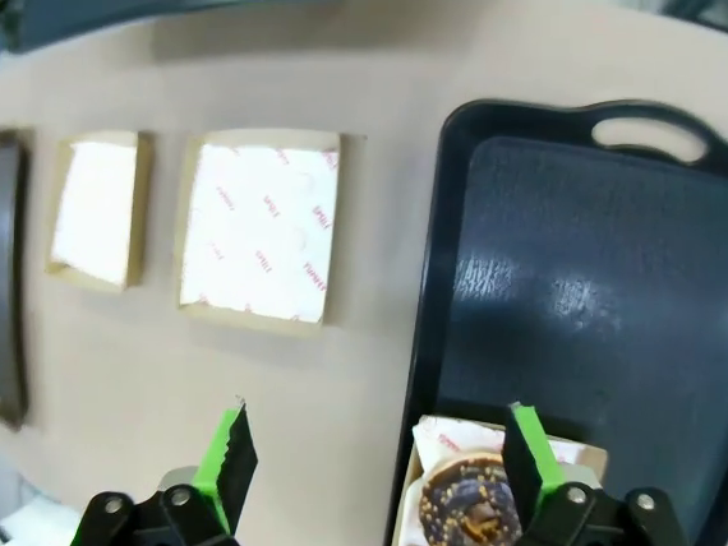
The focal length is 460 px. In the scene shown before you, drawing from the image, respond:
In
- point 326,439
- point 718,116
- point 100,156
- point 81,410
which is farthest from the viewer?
point 81,410

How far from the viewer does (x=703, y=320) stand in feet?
0.878

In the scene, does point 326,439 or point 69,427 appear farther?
point 69,427

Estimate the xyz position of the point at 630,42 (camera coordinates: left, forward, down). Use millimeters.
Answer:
(-194, 272, -172)

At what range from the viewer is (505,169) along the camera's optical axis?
303 mm

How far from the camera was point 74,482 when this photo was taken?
469 mm

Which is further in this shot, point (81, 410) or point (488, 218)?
point (81, 410)

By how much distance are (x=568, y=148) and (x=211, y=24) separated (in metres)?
0.324

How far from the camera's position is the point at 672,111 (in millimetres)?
236

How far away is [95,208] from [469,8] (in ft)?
1.282

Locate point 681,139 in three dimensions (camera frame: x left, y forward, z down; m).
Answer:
(-0.218, 0.258, -0.094)

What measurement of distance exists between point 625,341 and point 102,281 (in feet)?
1.513

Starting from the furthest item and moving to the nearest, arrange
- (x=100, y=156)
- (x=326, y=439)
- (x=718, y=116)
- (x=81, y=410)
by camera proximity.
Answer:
(x=81, y=410) → (x=100, y=156) → (x=326, y=439) → (x=718, y=116)

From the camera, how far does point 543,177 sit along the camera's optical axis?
29.6 centimetres

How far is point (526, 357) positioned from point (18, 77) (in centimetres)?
68.8

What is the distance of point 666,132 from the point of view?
0.262m

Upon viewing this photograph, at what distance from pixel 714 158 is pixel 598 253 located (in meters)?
0.113

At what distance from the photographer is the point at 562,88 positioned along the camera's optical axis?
29.1 centimetres

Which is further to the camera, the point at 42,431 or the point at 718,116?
the point at 42,431

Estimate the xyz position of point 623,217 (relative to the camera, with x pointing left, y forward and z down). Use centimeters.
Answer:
(-17.7, 28.1, -3.9)

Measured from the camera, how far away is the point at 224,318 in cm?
37.3

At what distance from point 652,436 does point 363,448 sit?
0.743 ft

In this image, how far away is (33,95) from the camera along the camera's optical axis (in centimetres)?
45.0
